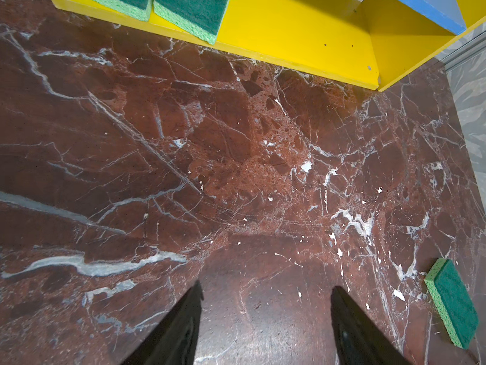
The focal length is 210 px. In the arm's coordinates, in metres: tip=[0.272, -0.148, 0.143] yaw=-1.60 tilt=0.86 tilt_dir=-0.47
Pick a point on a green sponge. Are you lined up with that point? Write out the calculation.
Green sponge: pixel (446, 286)
Spot straight below the gripper: (205, 272)
Error right in the image ≈ 0.402 m
Error up in the image ≈ -0.041 m
Image right, in the arm's axes = (cos(yaw), sin(yaw)) = (cos(-1.60), sin(-1.60)) = (-0.029, -1.000)
Image up, in the arm's axes = (-sin(yaw), cos(yaw)) = (1.000, -0.029)
Move = error right × image right + error up × image up = 0.402 × (-0.029, -1.000) + (-0.041) × (1.000, -0.029) = (-0.053, -0.401) m
New position = tip + move = (0.272, -0.148) + (-0.053, -0.401) = (0.219, -0.549) m
Distance to move = √((-0.053)² + (-0.401)²) = 0.404 m
Lined up (within 0.02 m)? 0.404 ≥ 0.02, so no
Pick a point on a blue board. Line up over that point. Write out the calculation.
Blue board: pixel (442, 12)
Spot straight below the gripper: (205, 272)
Error right in the image ≈ 0.254 m
Error up in the image ≈ 0.299 m
Image right, in the arm's axes = (cos(yaw), sin(yaw)) = (cos(-1.60), sin(-1.60)) = (-0.029, -1.000)
Image up, in the arm's axes = (-sin(yaw), cos(yaw)) = (1.000, -0.029)
Move = error right × image right + error up × image up = 0.254 × (-0.029, -1.000) + 0.299 × (1.000, -0.029) = (0.292, -0.263) m
New position = tip + move = (0.272, -0.148) + (0.292, -0.263) = (0.564, -0.411) m
Distance to move = √(0.292² + (-0.263)²) = 0.393 m
Lined up to begin with (within 0.02 m)? 0.393 ≥ 0.02, so no
